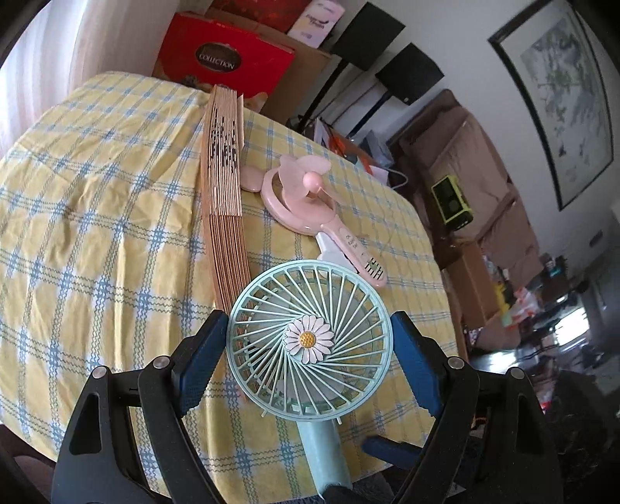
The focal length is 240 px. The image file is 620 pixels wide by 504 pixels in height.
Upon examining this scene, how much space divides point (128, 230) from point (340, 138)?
28.38 inches

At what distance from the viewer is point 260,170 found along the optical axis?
23.0 cm

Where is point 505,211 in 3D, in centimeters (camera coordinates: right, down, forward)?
(116.9, -22.8, 104.9)

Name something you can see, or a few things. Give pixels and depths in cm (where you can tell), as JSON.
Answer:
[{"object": "red box", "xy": [220, 65], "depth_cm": 40.4}, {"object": "folded wooden fan", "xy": [225, 194], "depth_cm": 16.6}, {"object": "pink handheld fan", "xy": [305, 201], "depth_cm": 21.9}, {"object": "mint green handheld fan", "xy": [308, 340], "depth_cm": 10.3}, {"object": "yellow checked tablecloth", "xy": [96, 201]}]

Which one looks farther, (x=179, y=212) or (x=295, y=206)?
(x=295, y=206)

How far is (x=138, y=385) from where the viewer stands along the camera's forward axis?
0.180ft

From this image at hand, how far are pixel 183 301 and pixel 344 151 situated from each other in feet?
2.27

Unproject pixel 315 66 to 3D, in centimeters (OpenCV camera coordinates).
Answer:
(1.9, -48.5, 49.9)

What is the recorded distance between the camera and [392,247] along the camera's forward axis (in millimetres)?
302

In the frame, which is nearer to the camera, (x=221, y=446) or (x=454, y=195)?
(x=221, y=446)

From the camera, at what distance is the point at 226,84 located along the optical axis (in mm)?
450

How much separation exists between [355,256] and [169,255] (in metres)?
0.15

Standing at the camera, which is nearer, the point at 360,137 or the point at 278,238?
the point at 278,238

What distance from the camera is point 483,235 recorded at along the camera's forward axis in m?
1.15

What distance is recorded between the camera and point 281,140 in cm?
28.2

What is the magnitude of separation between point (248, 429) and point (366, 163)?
80.2 centimetres

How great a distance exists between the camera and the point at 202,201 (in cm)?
15.6

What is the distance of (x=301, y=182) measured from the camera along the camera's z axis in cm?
20.5
